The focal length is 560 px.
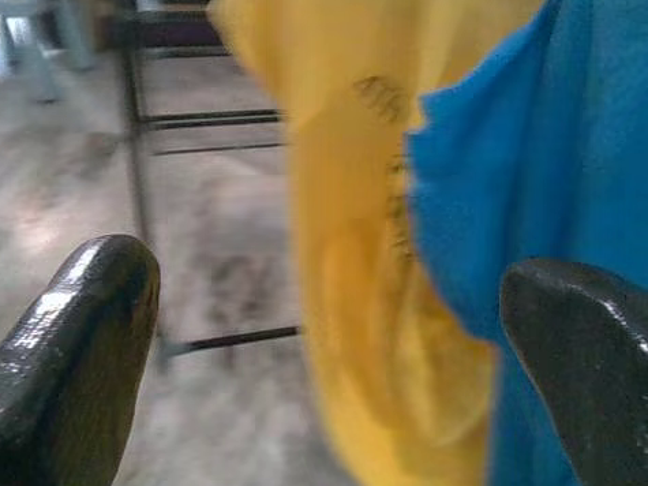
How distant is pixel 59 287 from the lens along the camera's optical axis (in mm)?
77

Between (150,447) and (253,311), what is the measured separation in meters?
0.305

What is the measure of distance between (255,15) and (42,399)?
1.398 feet

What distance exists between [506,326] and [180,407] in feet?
2.709

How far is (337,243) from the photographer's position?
0.474 meters

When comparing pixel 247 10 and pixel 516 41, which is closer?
pixel 516 41

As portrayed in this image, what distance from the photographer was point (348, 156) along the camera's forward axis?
43.9 centimetres

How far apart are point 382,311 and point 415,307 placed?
3.2 cm

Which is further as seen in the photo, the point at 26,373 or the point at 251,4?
the point at 251,4

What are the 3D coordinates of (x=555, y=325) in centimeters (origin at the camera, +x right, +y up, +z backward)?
(3.6, -1.3, -8.6)

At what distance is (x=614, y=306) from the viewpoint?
0.245ft

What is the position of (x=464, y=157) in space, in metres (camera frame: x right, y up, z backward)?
(0.065, 0.040, -0.257)

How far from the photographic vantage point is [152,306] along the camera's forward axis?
97 mm

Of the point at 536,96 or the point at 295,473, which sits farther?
the point at 295,473

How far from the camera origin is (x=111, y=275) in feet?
0.268

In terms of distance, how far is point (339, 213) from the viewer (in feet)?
1.516

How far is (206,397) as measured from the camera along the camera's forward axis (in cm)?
86.7

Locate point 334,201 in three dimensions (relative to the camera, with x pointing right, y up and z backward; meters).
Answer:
(0.008, 0.035, -0.458)

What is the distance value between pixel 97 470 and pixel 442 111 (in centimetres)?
21.7

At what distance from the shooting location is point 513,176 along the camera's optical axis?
0.820ft

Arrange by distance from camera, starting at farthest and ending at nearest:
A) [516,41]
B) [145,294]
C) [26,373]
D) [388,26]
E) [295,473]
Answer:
[295,473]
[388,26]
[516,41]
[145,294]
[26,373]

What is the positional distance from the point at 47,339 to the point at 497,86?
0.223m

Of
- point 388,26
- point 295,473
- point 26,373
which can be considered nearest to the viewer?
point 26,373
